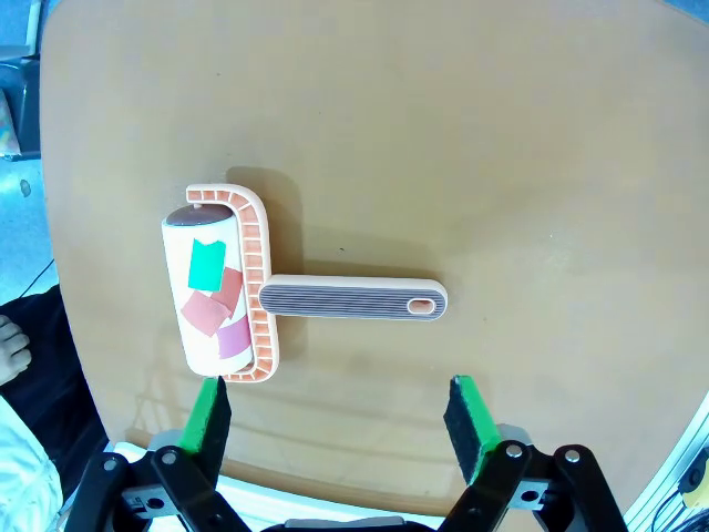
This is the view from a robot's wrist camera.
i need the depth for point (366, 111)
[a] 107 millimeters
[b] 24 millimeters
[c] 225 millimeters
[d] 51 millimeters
c
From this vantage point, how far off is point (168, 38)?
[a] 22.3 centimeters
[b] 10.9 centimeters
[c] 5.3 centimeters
a
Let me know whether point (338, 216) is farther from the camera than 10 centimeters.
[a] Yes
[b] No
a
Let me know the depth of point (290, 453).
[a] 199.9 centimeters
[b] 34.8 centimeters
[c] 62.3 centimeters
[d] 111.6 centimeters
b
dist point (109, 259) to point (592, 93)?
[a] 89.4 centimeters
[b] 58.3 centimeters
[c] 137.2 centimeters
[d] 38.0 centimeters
d
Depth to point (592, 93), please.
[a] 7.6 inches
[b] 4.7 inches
a
